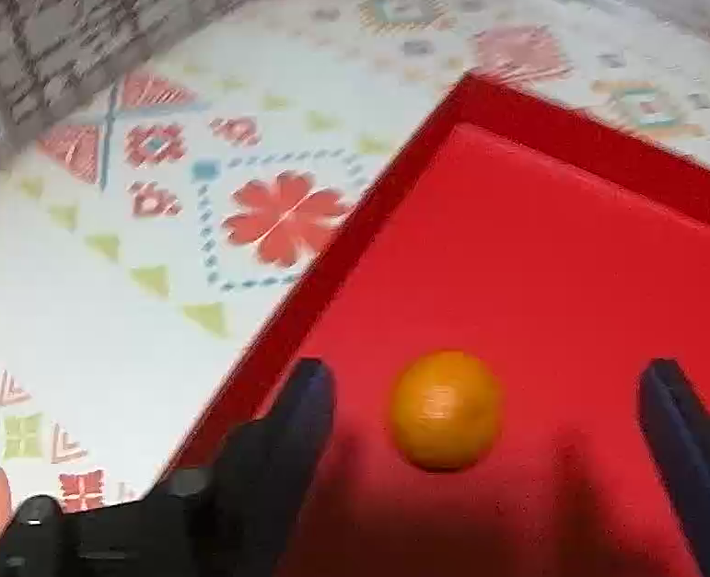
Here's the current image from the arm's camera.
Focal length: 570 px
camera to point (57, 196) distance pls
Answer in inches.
10 inches

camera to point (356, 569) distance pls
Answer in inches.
6 inches

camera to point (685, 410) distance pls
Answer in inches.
4 inches

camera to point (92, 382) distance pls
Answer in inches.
8 inches

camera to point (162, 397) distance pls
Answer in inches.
7 inches

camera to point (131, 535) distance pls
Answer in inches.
3 inches

